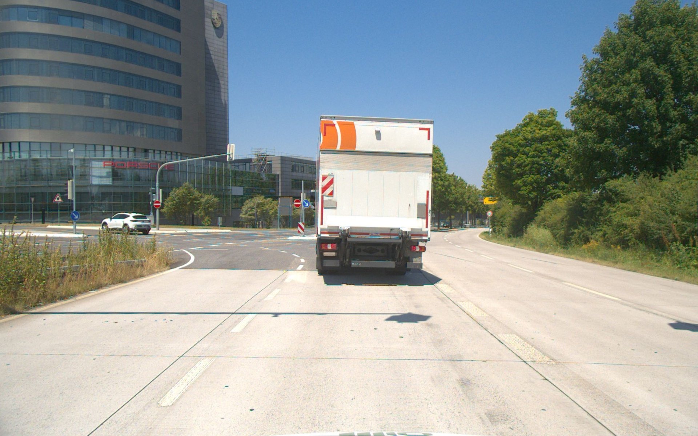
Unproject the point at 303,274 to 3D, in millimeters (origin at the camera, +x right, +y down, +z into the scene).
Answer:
(-1357, 1503, 15431)

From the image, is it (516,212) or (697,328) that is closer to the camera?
(697,328)

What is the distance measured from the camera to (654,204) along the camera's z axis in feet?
80.6

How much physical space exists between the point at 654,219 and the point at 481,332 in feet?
66.3

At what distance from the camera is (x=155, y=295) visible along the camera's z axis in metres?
11.2

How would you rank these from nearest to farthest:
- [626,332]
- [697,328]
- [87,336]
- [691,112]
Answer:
[87,336] → [626,332] → [697,328] → [691,112]

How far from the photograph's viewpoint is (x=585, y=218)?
33633mm

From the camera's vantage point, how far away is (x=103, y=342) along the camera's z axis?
23.0 feet

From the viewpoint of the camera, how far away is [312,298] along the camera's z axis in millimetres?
11110

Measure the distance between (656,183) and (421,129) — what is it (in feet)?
65.7

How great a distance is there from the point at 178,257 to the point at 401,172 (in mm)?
11837

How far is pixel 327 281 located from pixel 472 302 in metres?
4.16

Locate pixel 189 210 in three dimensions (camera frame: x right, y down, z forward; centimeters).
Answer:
(-2223, -51, 7919)

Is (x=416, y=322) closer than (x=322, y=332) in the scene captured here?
No

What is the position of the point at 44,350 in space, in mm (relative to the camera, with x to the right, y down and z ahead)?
(-3475, 1460, 6586)

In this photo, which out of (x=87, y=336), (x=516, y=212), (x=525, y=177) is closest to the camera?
(x=87, y=336)

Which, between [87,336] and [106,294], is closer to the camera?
[87,336]

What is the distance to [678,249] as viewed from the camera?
21.2 m

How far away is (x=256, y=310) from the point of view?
9657 millimetres

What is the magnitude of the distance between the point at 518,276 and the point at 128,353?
39.5 ft

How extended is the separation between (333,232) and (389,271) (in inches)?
116

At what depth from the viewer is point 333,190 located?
41.6ft

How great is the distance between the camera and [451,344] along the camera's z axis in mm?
7138
